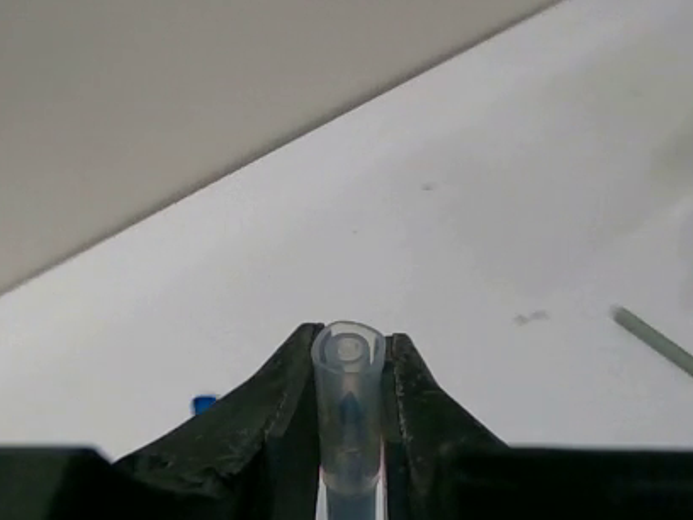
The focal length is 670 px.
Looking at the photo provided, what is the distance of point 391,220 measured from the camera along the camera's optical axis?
1.963ft

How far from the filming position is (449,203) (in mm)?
602

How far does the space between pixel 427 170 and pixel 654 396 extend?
290 millimetres

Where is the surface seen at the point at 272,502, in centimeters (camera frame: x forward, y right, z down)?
(7.7, -0.9, 2.8)

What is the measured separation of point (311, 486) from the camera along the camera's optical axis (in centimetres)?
11.6

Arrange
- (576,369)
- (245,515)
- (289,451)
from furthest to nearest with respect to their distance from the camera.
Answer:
(576,369) > (289,451) > (245,515)

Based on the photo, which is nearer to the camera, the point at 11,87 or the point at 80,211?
the point at 11,87

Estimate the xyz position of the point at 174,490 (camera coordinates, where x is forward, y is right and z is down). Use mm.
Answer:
(43, -11, 15)

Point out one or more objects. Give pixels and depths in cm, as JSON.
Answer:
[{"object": "translucent blue pen", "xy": [347, 478], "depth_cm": 14.0}]

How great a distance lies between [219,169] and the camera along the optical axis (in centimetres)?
65.5

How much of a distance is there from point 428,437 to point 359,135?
61.4 centimetres

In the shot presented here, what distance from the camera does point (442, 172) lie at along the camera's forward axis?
62.9 centimetres

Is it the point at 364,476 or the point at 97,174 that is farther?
the point at 97,174

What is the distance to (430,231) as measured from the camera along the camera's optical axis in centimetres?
58.2

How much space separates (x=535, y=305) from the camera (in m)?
0.517

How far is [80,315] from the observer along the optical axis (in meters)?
0.581

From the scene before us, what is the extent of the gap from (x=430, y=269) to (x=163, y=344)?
227 millimetres

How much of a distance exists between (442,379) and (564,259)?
151mm
